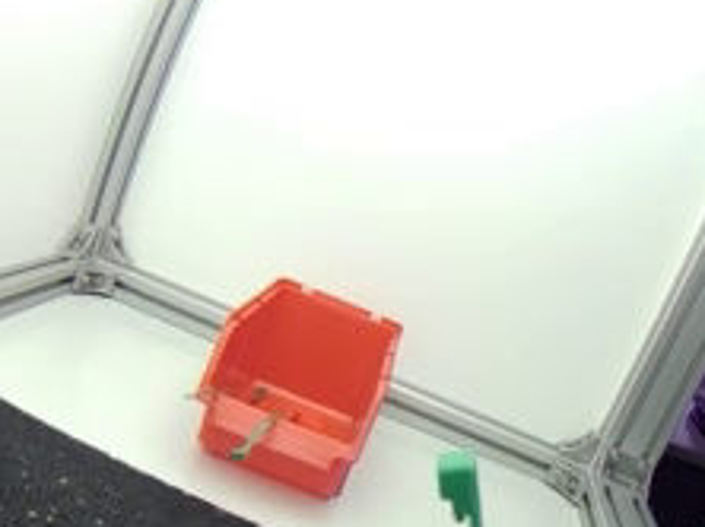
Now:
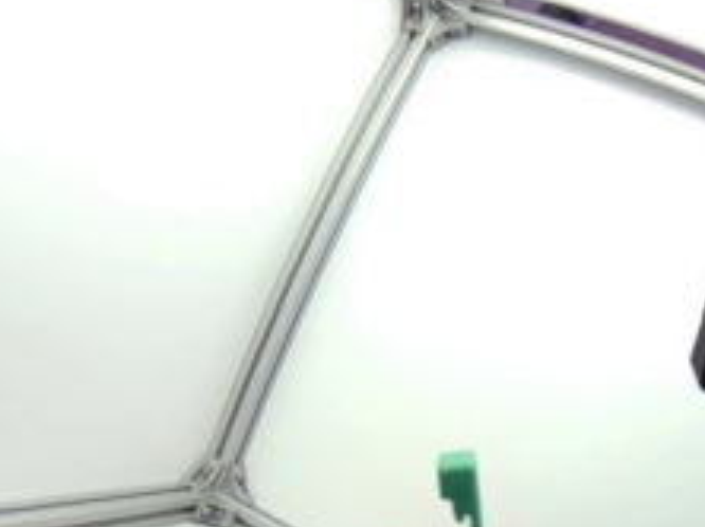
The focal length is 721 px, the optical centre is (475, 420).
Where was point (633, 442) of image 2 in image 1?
[523, 173]
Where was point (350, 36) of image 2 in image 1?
out of view
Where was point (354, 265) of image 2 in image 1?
[226, 8]
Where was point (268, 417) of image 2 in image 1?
[141, 173]
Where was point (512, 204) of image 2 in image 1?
out of view
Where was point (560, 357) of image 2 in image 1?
[446, 89]
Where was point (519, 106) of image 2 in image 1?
out of view
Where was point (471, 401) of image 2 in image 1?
[354, 137]
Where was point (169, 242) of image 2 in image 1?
out of view
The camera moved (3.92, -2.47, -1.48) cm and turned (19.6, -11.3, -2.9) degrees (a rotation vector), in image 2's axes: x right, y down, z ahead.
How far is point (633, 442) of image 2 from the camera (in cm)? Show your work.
Same point in image 1: (523, 173)
Lens distortion: too large to triangulate
Depth by eye ≈ 84.2 cm
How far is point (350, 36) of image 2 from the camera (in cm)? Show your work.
Same point in image 1: out of view, so can't triangulate
Depth by eye ≈ 78.8 cm
